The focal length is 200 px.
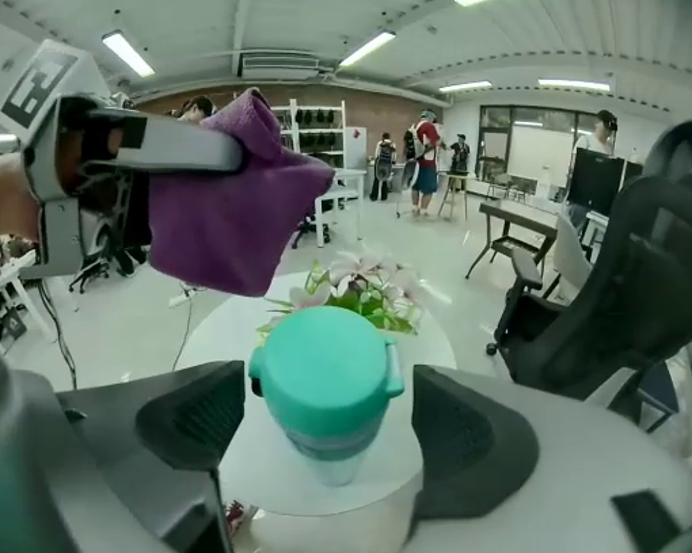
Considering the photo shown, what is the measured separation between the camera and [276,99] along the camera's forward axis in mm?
2980

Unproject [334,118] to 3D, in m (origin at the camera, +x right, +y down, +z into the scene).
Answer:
(-0.165, -2.950, 3.239)

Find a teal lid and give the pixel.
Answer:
[324,385]

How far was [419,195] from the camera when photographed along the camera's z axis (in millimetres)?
2919

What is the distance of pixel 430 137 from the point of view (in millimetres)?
2361

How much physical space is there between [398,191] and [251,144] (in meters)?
5.021

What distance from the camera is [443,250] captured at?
214.6 centimetres

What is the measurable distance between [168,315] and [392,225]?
106.62 inches

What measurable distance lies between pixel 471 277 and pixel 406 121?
457.4cm

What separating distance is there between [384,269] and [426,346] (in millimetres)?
178

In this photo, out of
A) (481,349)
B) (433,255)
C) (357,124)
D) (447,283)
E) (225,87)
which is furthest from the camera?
(357,124)

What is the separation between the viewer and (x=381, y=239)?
236.8 centimetres

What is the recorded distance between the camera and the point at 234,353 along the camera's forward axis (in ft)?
1.114

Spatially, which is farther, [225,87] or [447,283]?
[225,87]

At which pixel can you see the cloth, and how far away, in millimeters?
[223, 202], 114 millimeters

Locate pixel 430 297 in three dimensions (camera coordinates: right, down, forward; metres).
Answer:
(0.642, 0.162, 1.517)

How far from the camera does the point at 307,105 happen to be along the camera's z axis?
3.253 metres

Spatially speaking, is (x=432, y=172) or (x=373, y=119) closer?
(x=432, y=172)

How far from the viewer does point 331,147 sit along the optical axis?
3474mm
